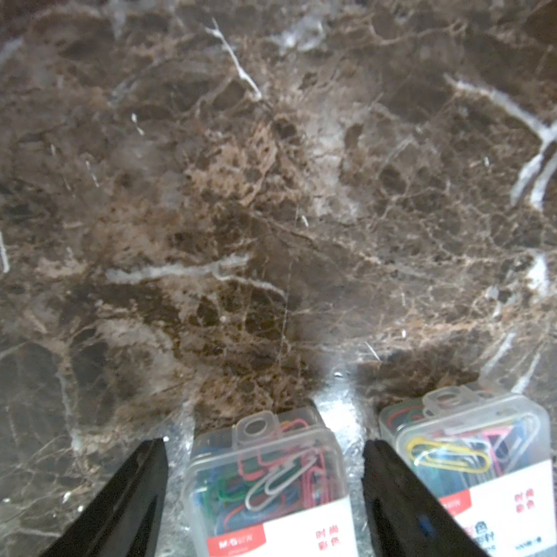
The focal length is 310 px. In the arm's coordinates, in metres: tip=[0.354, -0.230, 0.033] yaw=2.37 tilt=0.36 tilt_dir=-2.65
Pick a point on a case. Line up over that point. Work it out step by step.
Case: pixel (269, 486)
Spot straight below the gripper: (261, 444)
Gap right in the picture ≈ 0.003 m
Gap up in the picture ≈ -0.011 m
Picture right, in the arm's axes = (cos(yaw), sin(yaw)) = (cos(2.37), sin(2.37)) = (-0.717, 0.697)
Picture up, in the arm's axes = (-sin(yaw), cos(yaw)) = (-0.697, -0.717)
Move = gap right · picture right + gap up · picture up = 0.003 · (-0.717, 0.697) + (-0.011) · (-0.697, -0.717) = (0.006, 0.010) m
Goal = tip + move = (0.354, -0.230) + (0.006, 0.010) = (0.360, -0.220) m
Distance to move = √(0.006² + 0.010²) = 0.012 m
Lined up already (within 0.02 m)? 0.012 < 0.02, so yes
